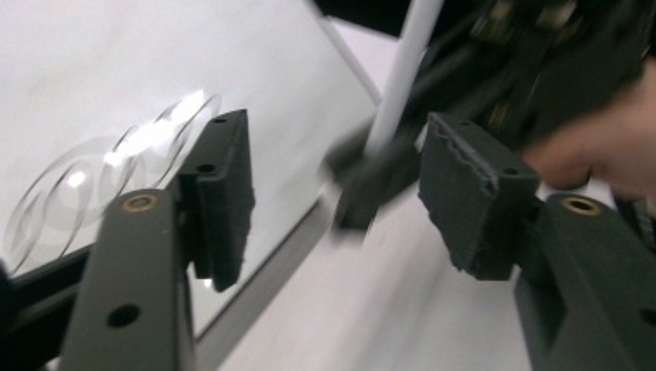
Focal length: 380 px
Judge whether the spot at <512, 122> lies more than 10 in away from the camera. No.
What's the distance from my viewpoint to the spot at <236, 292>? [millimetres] Maybe 213 mm.
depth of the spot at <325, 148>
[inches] 10.9 in or so.
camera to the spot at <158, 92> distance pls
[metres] About 0.210 m from the camera.
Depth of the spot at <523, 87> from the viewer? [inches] Around 6.0 in.
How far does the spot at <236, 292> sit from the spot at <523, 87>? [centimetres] Estimated: 17.5 cm.
